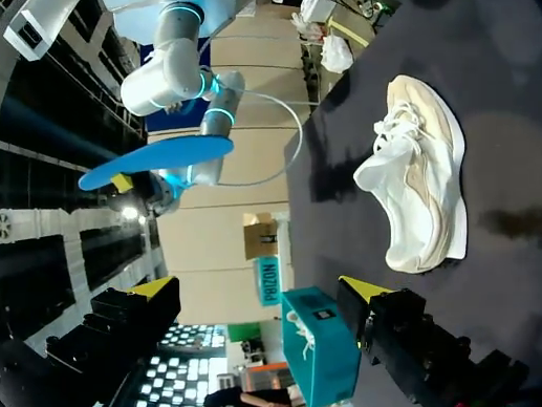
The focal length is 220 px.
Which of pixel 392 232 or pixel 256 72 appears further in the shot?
pixel 256 72

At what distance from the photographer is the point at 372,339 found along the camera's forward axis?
64mm

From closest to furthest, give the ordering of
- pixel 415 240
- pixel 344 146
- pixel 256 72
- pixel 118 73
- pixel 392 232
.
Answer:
pixel 415 240 → pixel 392 232 → pixel 344 146 → pixel 256 72 → pixel 118 73

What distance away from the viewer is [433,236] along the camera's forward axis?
8.20 inches

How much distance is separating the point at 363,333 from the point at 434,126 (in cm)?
27.3

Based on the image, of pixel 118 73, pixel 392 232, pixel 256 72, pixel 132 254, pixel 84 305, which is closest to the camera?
pixel 392 232

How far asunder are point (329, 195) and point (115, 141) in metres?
7.72

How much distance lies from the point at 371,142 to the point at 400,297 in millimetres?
436

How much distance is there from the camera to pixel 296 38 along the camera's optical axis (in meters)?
2.22

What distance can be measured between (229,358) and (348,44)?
769.3 centimetres

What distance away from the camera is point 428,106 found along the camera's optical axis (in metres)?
0.22

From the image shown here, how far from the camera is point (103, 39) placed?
389.9 cm

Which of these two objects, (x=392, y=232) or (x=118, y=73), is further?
(x=118, y=73)

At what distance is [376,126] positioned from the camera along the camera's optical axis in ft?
0.87

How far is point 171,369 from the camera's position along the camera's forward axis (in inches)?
200.78

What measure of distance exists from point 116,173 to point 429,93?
1.537 feet

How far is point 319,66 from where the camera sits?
2137mm

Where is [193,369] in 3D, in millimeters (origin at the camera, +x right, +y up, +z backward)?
(-2332, -5263, -5206)

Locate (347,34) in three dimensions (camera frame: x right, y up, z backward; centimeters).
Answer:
(71.3, 149.9, -146.9)

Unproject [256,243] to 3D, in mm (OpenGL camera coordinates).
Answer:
(-111, -310, -1678)

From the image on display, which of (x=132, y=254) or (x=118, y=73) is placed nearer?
(x=118, y=73)

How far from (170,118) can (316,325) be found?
198.1 cm

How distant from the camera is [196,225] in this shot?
234.0 cm
